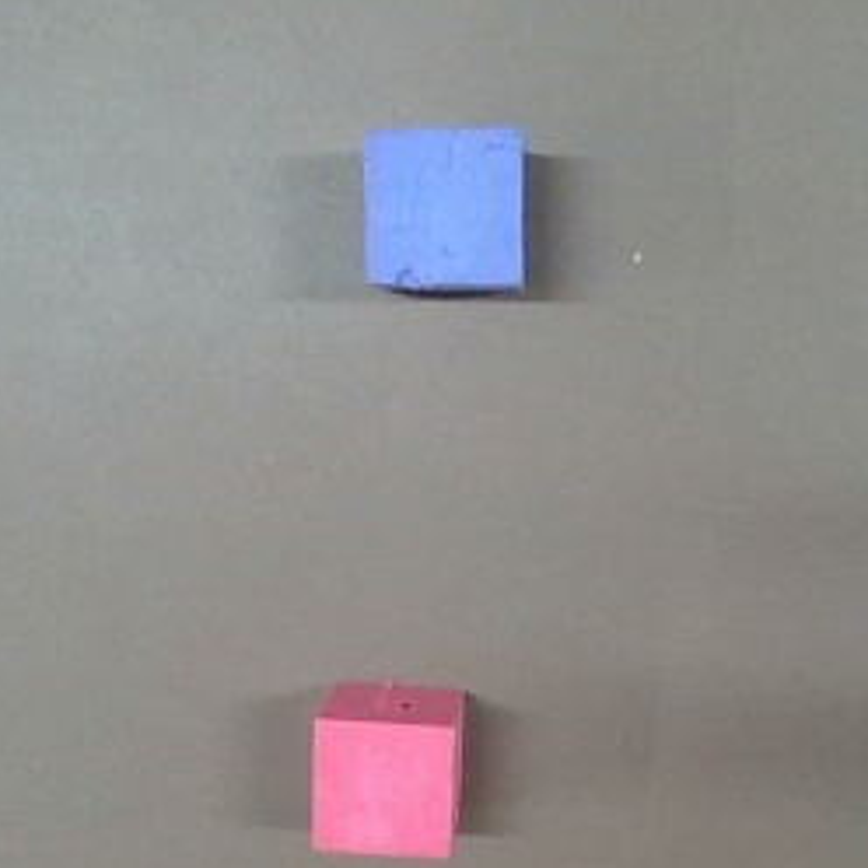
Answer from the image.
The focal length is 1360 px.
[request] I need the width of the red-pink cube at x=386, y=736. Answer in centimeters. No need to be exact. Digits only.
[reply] 6
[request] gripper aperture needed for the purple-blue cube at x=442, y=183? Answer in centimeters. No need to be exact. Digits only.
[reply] 6
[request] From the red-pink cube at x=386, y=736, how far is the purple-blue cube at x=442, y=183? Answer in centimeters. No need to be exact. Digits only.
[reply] 22
